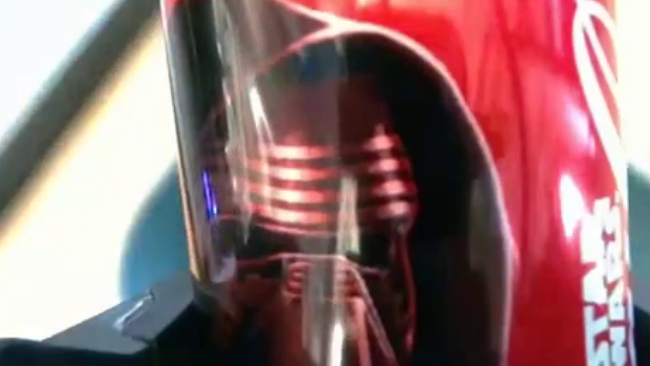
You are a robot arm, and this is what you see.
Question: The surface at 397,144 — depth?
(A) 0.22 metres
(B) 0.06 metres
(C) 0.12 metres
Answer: (B) 0.06 metres

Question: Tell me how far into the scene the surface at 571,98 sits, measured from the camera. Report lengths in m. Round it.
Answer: 0.06 metres

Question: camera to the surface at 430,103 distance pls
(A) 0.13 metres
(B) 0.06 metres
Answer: (B) 0.06 metres

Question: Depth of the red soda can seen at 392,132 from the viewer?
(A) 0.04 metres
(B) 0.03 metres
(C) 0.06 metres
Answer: (C) 0.06 metres

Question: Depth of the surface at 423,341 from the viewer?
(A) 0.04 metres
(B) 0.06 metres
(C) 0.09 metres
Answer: (B) 0.06 metres

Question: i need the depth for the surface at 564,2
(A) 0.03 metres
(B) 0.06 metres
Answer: (B) 0.06 metres

